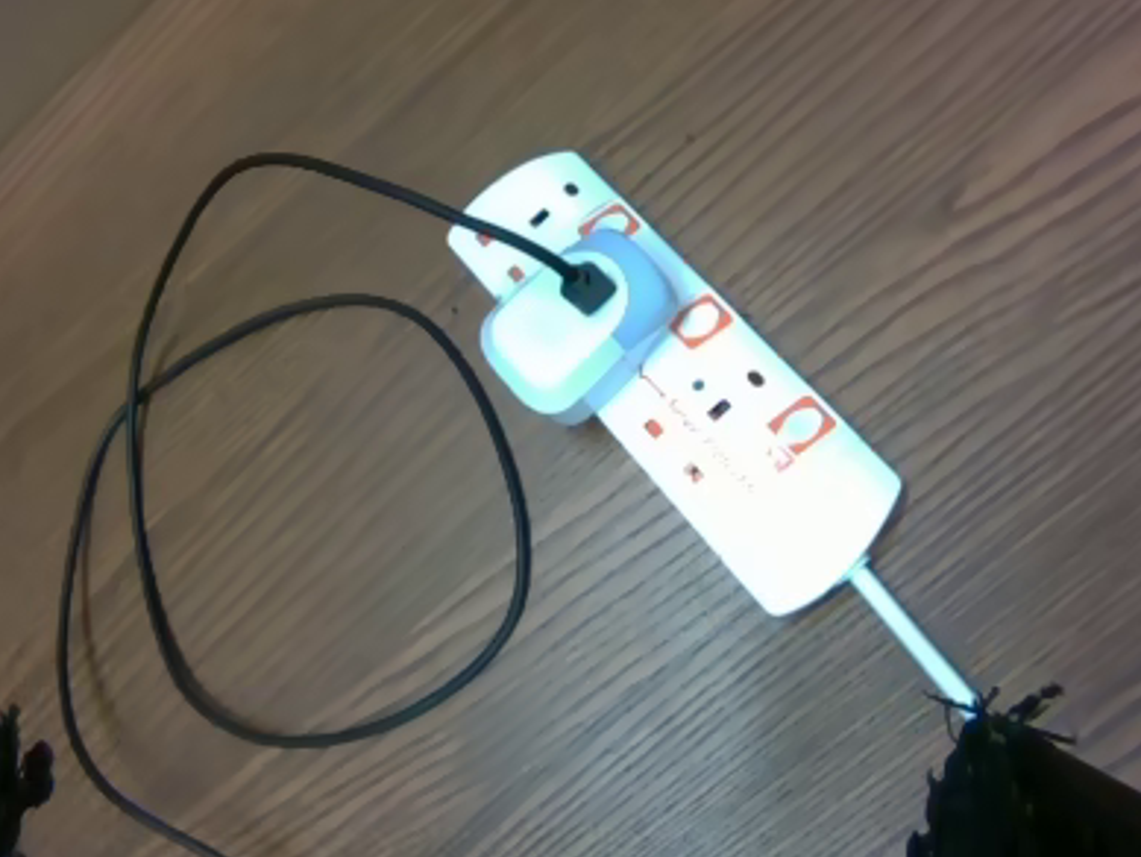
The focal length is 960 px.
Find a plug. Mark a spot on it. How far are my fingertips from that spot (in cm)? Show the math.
Where the fingertips would meet: pixel (485, 762), depth ≈ 9.5 cm
Plug: pixel (570, 333), depth ≈ 34.0 cm
Forward = object depth − fingertip depth = 34.0 − 9.5 = 24.5 cm
Right of the fingertips ≈ 3.0 cm
Down from the fingertips ≈ -6.3 cm
Total distance = √(forward² + right² + down²) = √(24.5² + 3.0² + (-6.3)²) = 25.5 cm
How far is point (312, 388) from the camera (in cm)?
44.0
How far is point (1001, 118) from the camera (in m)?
0.358
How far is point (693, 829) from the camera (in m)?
0.346
